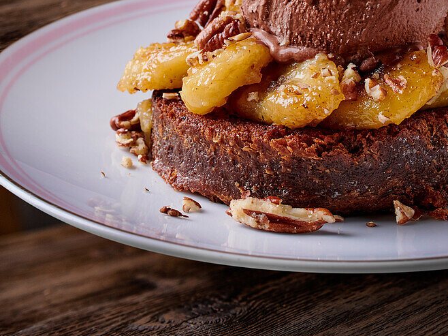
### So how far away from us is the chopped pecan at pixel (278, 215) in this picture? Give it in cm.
30.7 cm

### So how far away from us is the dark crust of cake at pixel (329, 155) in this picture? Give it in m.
0.313 m

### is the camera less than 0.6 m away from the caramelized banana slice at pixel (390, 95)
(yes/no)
yes

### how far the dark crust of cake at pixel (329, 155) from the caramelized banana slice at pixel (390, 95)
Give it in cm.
2.2 cm

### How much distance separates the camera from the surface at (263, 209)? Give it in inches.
12.2 in

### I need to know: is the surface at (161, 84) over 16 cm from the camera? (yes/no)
yes

